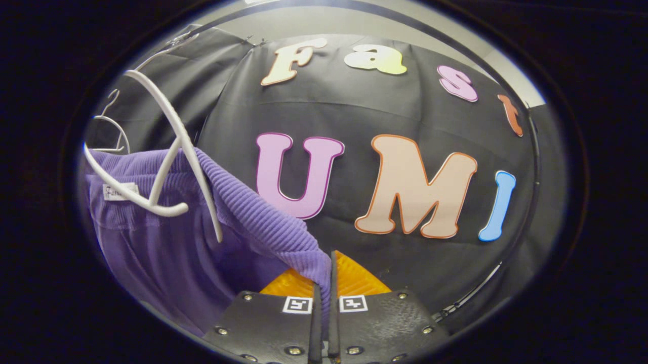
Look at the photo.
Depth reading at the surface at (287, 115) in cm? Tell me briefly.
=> The surface at (287, 115) sits 46.6 cm from the camera.
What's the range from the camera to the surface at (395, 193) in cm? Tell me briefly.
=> The depth of the surface at (395, 193) is 37.5 cm.
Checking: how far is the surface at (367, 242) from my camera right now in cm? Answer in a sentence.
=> As far as I can tell, the surface at (367, 242) is 41.2 cm from the camera.
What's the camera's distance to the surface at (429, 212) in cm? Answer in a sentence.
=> The picture puts the surface at (429, 212) at a depth of 36.4 cm.
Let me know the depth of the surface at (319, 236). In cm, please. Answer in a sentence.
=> From the viewpoint of this photo, the surface at (319, 236) is 44.3 cm away.
